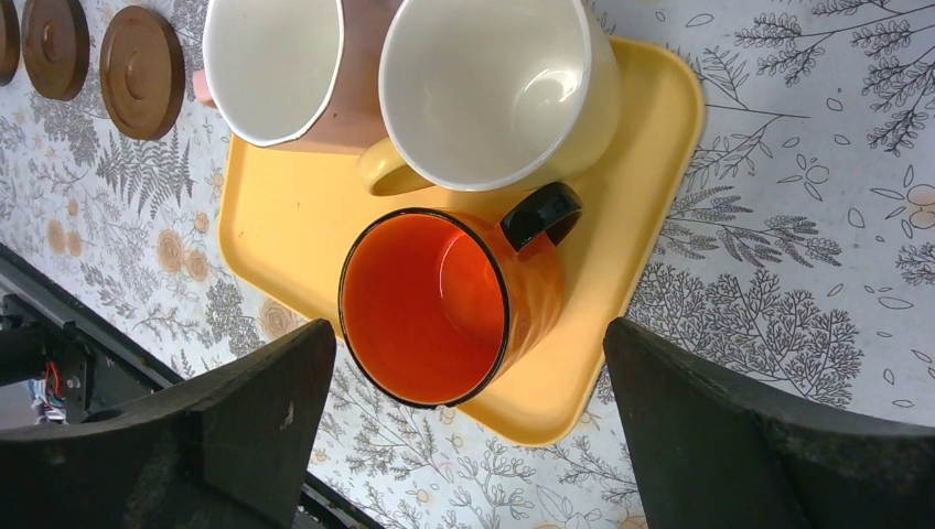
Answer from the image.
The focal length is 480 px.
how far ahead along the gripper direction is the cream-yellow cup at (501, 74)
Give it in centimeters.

14.3 cm ahead.

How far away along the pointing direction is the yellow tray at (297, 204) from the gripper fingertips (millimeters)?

177 mm or so.

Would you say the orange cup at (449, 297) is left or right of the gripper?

I'm going with left.

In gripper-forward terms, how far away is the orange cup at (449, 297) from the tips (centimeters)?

9.1 cm from the fingertips.

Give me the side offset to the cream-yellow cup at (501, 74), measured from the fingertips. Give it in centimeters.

About 1.5 cm right, I think.

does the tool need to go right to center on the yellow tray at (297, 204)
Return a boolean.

false

